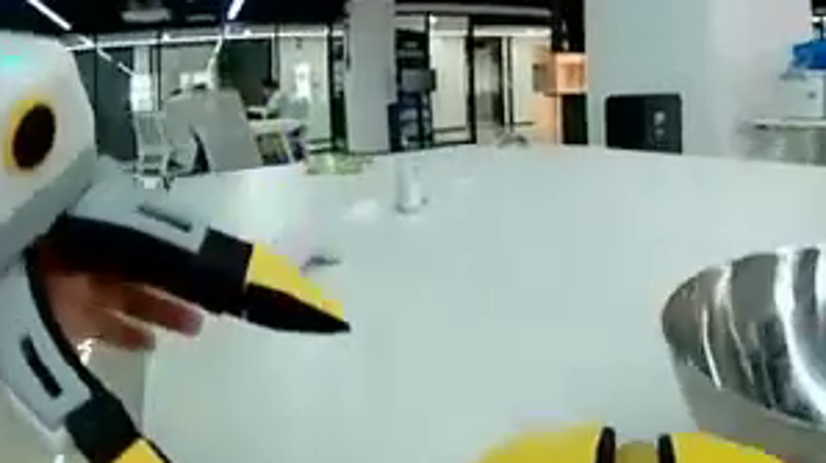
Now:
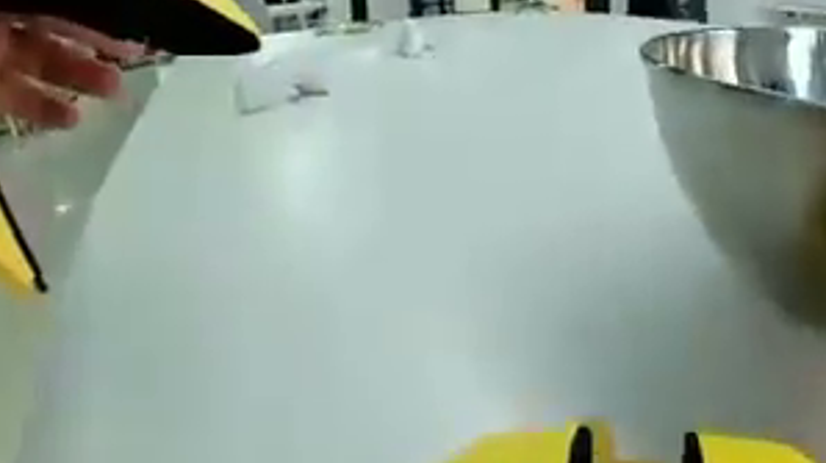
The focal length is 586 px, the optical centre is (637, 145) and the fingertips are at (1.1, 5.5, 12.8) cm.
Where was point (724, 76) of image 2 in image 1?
[724, 322]
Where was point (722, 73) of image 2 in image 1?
[722, 317]
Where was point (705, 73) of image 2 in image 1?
[709, 321]
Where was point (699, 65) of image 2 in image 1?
[705, 311]
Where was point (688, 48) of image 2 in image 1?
[693, 295]
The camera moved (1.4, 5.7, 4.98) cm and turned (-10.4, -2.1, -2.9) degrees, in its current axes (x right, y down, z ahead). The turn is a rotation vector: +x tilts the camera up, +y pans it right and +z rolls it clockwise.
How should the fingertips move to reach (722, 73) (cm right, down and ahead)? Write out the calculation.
In image 1: (722, 317)
Lens distortion: small
With the camera's turn undone = (722, 317) rotated by (10.4, 2.1, 2.9) degrees = (735, 211)
Parallax in y = 211 - 73 = 138 px
Pixels from centre = 211 - 145 = 66 px
Depth = (focal length × move down - pixels from centre × move ahead) / parallax = (586 × 5.7 - 66 × 4.98) / 138 = (3340.2 - 328.68) / 138 = 3011.52 / 138 = 21.8 cm
Right of the camera = (x - centre x) × depth / focal length = (722 - 637) × 21.8 / 586 = 3.2 cm
Down from the camera = (y - centre y) × depth / focal length = (73 - 145) × 21.8 / 586 = -2.7 cm
From the fingertips = (right, down, depth) - fingertips = (3.2, -2.7, 21.8) - (1.1, 5.5, 12.8) = (2.1, -8.2, 9.0) cm
Between the fingers? no
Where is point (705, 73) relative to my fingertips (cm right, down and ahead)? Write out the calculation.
In image 1: (709, 321)
Lens distortion: small
With the camera's turn undone = (709, 321) rotated by (10.4, 2.1, 2.9) degrees = (722, 214)
Parallax in y = 214 - 73 = 141 px
Pixels from centre = 214 - 145 = 69 px
Depth = (focal length × move down - pixels from centre × move ahead) / parallax = (586 × 5.7 - 69 × 4.98) / 141 = (3340.2 - 343.62) / 141 = 2996.58 / 141 = 21.3 cm
Right of the camera = (x - centre x) × depth / focal length = (705 - 637) × 21.3 / 586 = 2.5 cm
Down from the camera = (y - centre y) × depth / focal length = (73 - 145) × 21.3 / 586 = -2.6 cm
From the fingertips = (right, down, depth) - fingertips = (2.5, -2.6, 21.3) - (1.1, 5.5, 12.8) = (1.4, -8.1, 8.5) cm
Between the fingers? no
